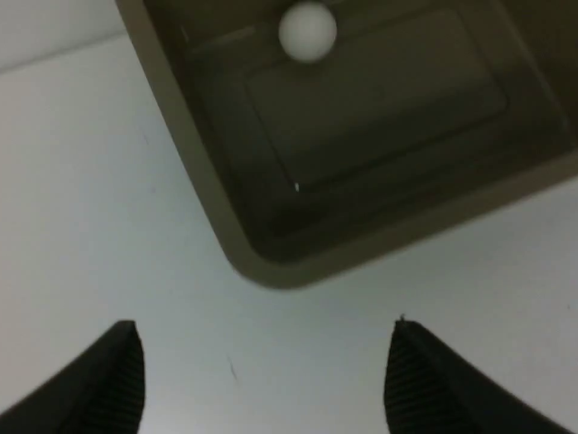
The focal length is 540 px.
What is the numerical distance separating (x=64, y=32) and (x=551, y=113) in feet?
1.182

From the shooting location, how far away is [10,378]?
1.123ft

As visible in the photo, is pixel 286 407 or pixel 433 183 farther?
pixel 433 183

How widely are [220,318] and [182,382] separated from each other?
0.156ft

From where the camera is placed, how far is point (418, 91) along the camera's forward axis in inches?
16.14

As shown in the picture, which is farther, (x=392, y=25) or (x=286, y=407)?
(x=392, y=25)

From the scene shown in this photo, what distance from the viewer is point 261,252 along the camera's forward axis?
29.7cm

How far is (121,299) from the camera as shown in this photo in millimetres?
359

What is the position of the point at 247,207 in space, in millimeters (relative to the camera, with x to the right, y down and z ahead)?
(-29, -7, 378)

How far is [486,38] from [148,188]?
277 millimetres

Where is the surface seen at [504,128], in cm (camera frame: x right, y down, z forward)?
(15.7, -6.4, 41.0)

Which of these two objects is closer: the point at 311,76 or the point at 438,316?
the point at 438,316

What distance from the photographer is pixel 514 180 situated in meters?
0.292

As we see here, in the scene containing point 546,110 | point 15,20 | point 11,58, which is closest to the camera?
point 15,20

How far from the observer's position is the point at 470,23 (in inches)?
16.82

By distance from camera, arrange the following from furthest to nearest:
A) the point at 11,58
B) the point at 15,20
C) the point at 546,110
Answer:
1. the point at 546,110
2. the point at 11,58
3. the point at 15,20

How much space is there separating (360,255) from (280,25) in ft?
0.669

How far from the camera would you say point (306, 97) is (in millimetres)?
401

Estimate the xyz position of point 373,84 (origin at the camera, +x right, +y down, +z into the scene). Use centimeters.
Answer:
(6.2, -9.8, 40.8)

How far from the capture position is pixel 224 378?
1.167 feet

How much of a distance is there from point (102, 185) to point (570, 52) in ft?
1.134

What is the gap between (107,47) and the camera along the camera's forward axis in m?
0.395
